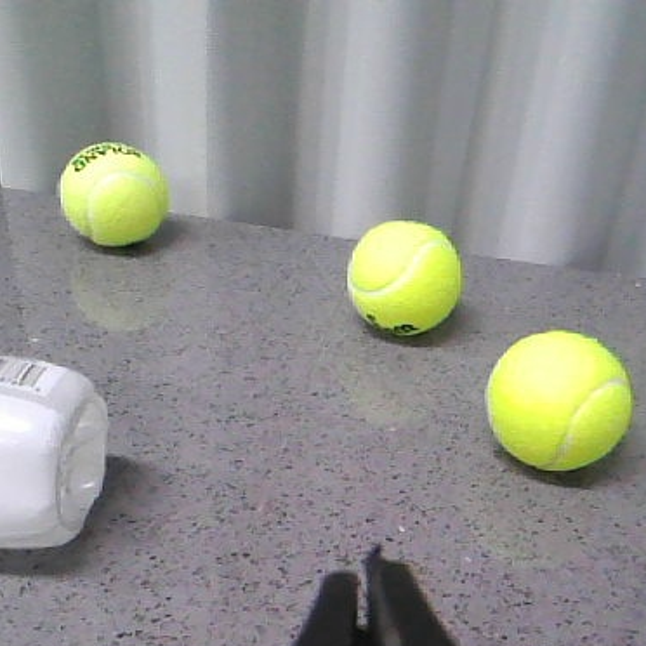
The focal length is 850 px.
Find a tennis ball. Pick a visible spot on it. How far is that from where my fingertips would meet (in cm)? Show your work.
Where the fingertips would meet: pixel (374, 631), depth: about 11.7 cm
Tennis ball: pixel (556, 391), depth: about 38.4 cm
Forward = object depth - fingertip depth = 38.4 - 11.7 = 26.7 cm
Right of the fingertips: about 8.9 cm
Down from the fingertips: about -3.4 cm
Total distance = sqrt(forward^2 + right^2 + down^2) = sqrt(26.7^2 + 8.9^2 + (-3.4)^2) = 28.3 cm
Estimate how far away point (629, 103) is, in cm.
57.8
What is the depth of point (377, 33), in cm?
55.2
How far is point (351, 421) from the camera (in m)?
0.436
